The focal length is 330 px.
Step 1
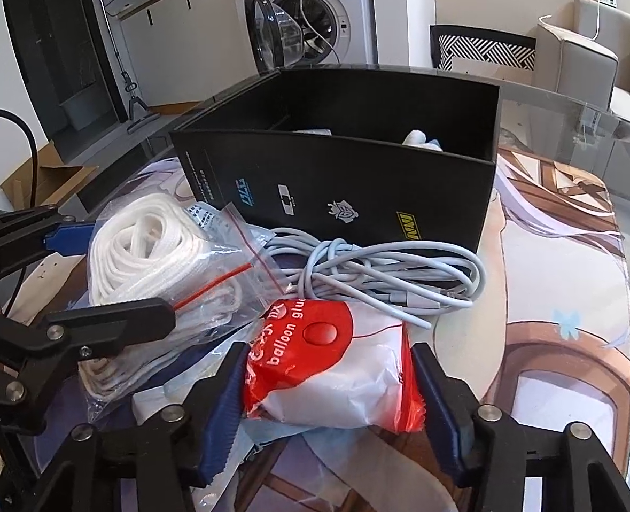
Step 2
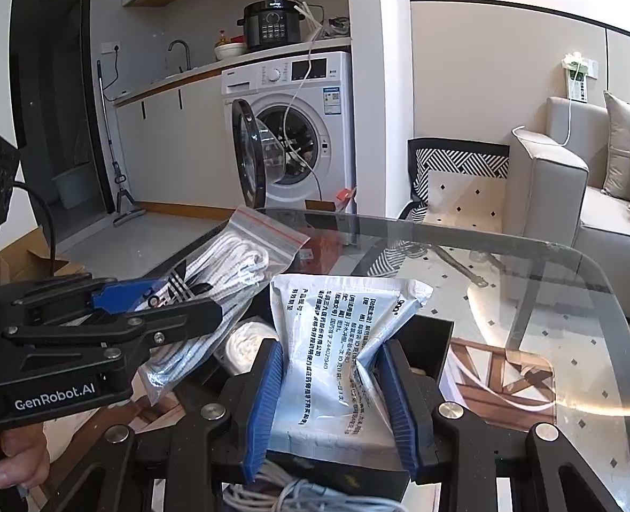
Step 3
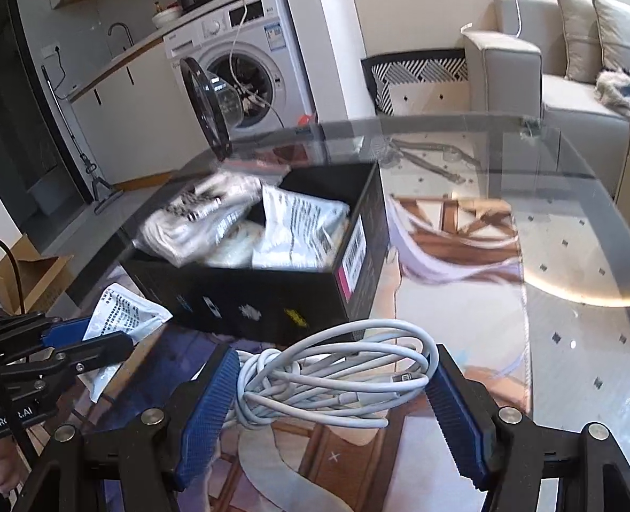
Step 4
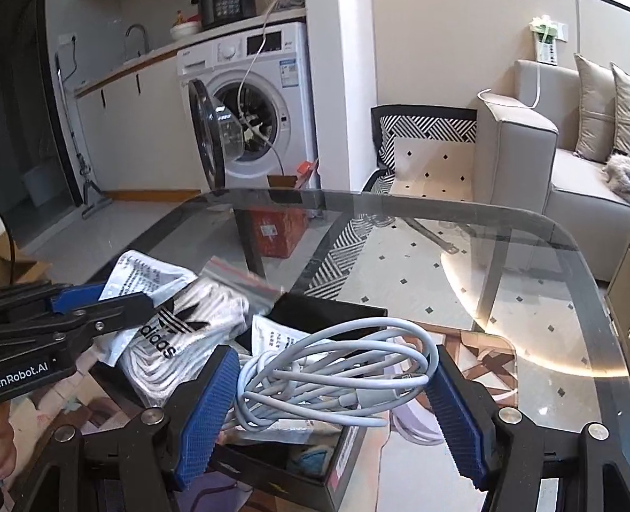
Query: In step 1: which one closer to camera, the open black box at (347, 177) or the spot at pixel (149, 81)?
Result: open black box at (347, 177)
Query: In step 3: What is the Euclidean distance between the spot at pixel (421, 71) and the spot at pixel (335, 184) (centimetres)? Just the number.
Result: 154.9
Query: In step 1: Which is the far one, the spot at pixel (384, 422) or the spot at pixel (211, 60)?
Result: spot at pixel (211, 60)
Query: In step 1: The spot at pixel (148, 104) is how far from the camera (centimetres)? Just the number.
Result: 204.2
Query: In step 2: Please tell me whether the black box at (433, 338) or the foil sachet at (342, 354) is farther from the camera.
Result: black box
